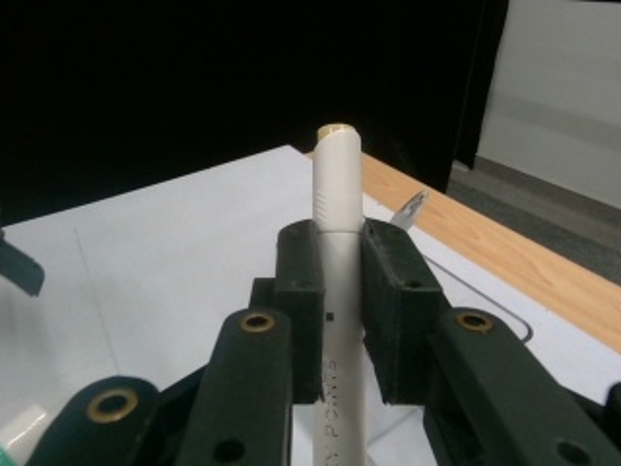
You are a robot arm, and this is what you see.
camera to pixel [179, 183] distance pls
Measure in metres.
I'd estimate 0.528 metres.
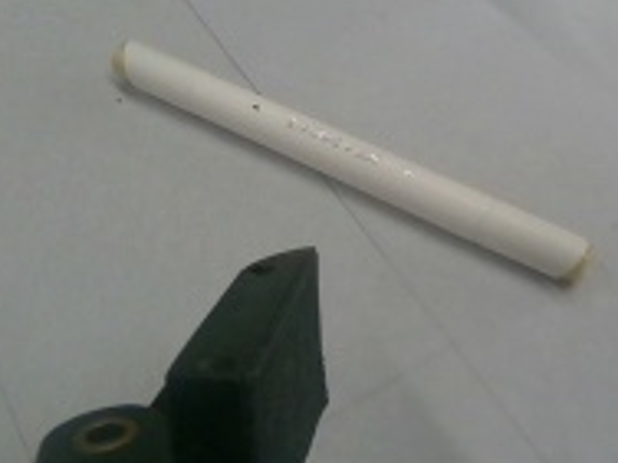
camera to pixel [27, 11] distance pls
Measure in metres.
I'd estimate 0.248 metres.
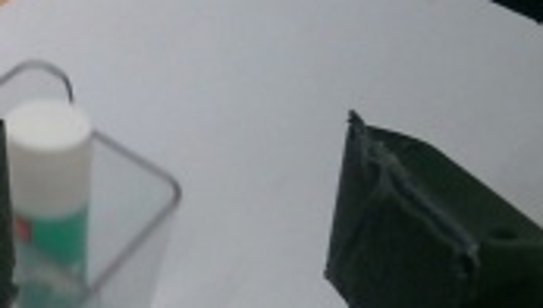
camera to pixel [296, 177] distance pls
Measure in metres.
I'd estimate 0.341 metres.
